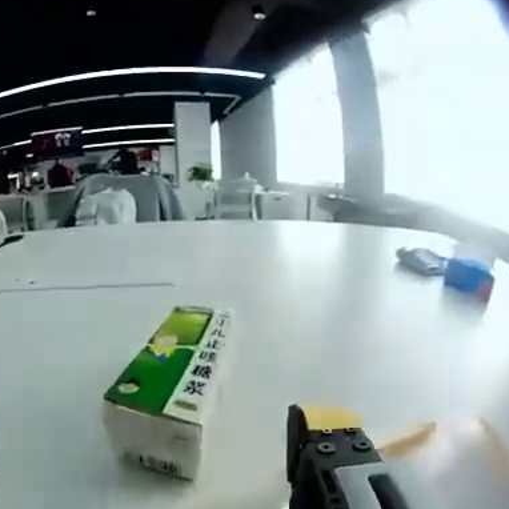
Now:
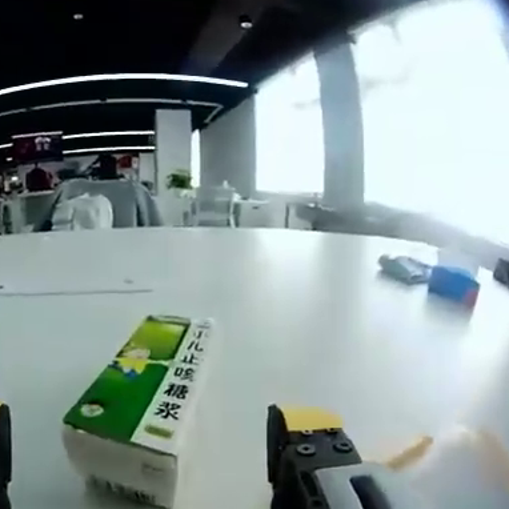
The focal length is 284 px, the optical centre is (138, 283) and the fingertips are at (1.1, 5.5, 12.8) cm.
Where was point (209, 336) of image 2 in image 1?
[231, 324]
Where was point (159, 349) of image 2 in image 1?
[185, 336]
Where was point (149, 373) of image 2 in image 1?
[178, 356]
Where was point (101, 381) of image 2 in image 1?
[135, 364]
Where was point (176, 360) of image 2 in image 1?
[201, 345]
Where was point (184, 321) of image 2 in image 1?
[207, 311]
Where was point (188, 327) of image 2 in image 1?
[211, 316]
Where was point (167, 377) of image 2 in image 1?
[193, 360]
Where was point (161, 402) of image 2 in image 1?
[188, 381]
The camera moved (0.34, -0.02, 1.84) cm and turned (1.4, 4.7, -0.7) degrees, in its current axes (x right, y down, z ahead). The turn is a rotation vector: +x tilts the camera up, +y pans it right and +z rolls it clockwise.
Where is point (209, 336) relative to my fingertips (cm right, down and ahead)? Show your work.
In image 1: (231, 324)
Lens distortion: small
Corrected for the turn = (231, 324) rotated by (-1.4, -4.7, 0.7) degrees = (206, 331)
Shift in y = 331 − 336 = -5 px, too small to triangulate
Depth ≈ 17.1 cm
Right of the camera ≈ 4.4 cm
Down from the camera ≈ 3.3 cm
Offset = (right, down, depth) − fingertips = (4.4, 3.3, 17.1) − (1.1, 5.5, 12.8) = (3.3, -2.2, 4.3) cm
Between the fingers? no
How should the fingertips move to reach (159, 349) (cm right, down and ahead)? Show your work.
In image 1: (185, 336)
Lens distortion: small
Corrected for the turn = (185, 336) rotated by (-1.4, -4.7, 0.7) degrees = (161, 343)
Shift in y = 343 − 349 = -6 px, too small to triangulate
Depth ≈ 16.0 cm
Right of the camera = (x − centre x) × depth ÷ focal length = (159 − 138) × 16.0 ÷ 284 = 1.2 cm
Down from the camera = (y − centre y) × depth ÷ focal length = (349 − 283) × 16.0 ÷ 284 = 3.7 cm
Offset = (right, down, depth) − fingertips = (1.2, 3.7, 16.0) − (1.1, 5.5, 12.8) = (0.1, -1.8, 3.2) cm
Between the fingers? no
